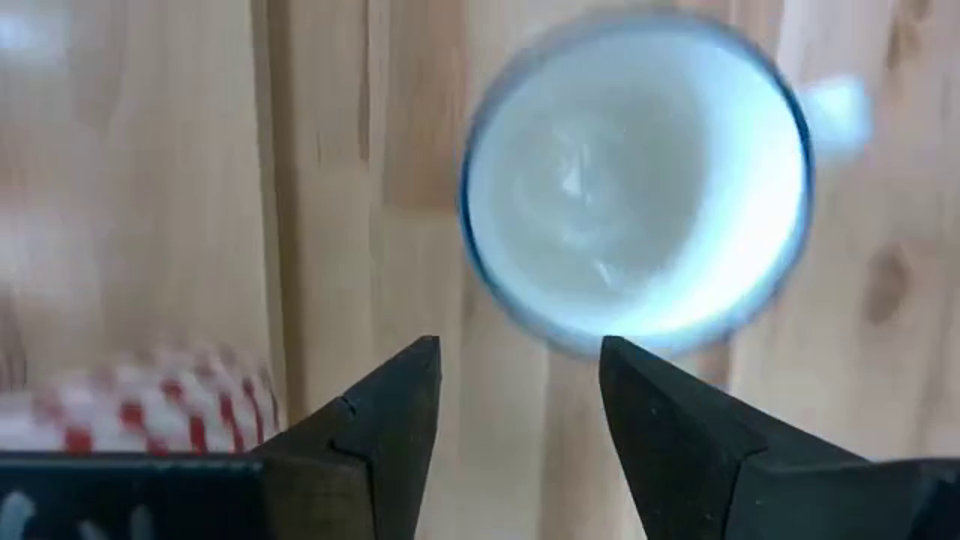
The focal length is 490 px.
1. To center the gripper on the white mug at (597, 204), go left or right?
Hmm, right.
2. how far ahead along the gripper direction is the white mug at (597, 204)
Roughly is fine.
Looks like 12 cm.
